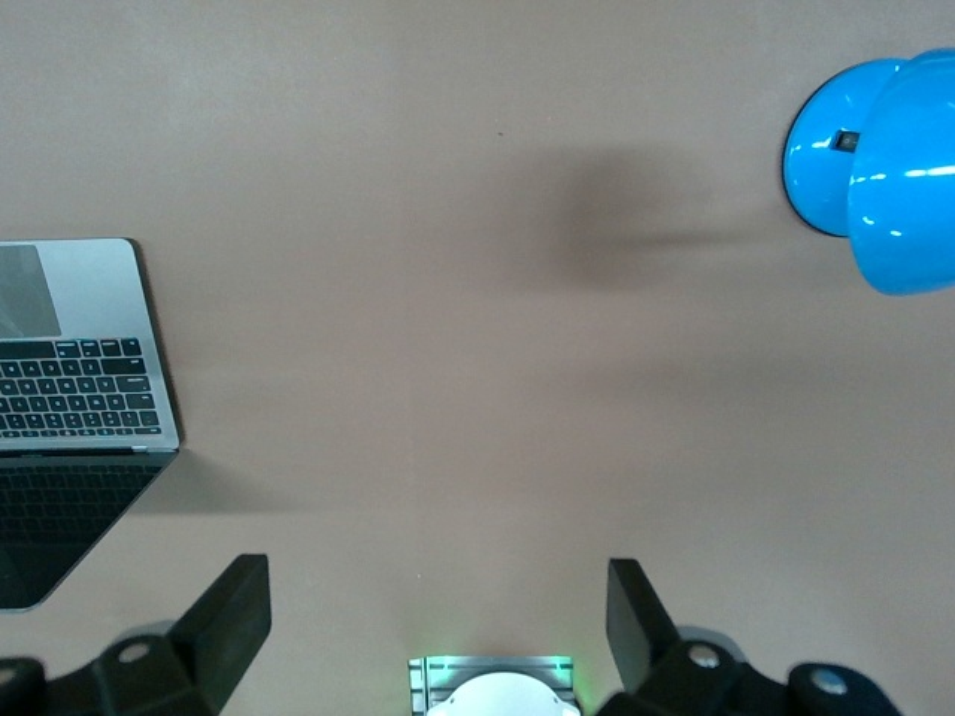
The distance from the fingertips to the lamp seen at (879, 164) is 263 mm.
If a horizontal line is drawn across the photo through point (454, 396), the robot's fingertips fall below it.
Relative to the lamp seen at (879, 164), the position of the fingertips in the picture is lower.
